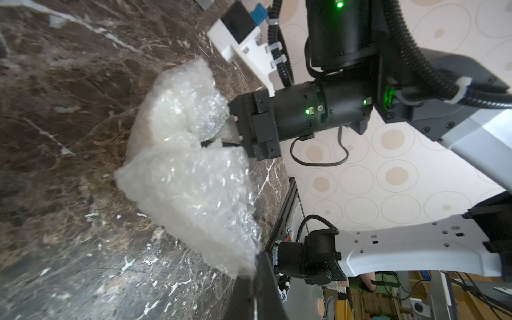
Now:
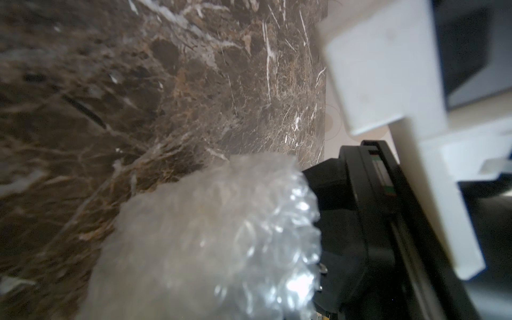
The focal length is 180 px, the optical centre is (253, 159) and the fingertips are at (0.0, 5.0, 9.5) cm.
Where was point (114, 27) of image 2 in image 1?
[106, 53]
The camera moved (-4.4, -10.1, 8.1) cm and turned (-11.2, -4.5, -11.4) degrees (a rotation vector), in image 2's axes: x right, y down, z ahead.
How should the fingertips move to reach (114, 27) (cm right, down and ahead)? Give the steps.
Match in image 1: (106, 53)
Lens distortion: small, but non-square pixels can throw off triangulation
Estimated depth ≈ 7.8 cm
Right of the camera ≈ -6.1 cm
Down from the camera ≈ -5.4 cm
From the fingertips = (right, down, depth) − fingertips = (-6.1, -5.4, 7.8) − (0.0, 5.0, 9.5) = (-6.1, -10.4, -1.7) cm
Would closing now pinch that exact spot? no
